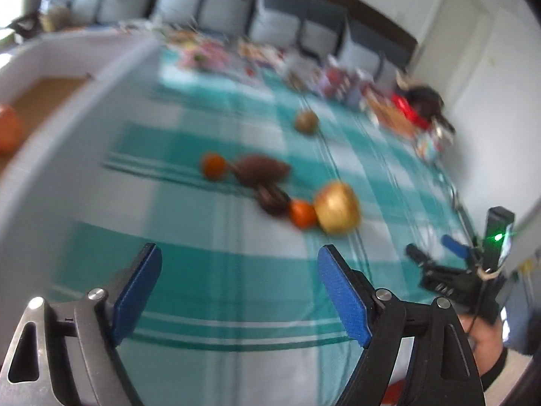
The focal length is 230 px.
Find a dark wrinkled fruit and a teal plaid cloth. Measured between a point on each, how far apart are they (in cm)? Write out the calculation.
Dark wrinkled fruit: pixel (273, 200), depth ≈ 25.8 cm
Teal plaid cloth: pixel (240, 334), depth ≈ 17.2 cm
Difference across the image ≈ 11.9 cm
Depth difference = 25.8 − 17.2 = 8.6 cm
Distance = √(difference across the image² + depth difference²) = √(11.9² + 8.6²) = 14.7 cm
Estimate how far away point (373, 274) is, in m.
0.247
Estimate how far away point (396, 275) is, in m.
0.254
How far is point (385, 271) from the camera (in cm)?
25.4
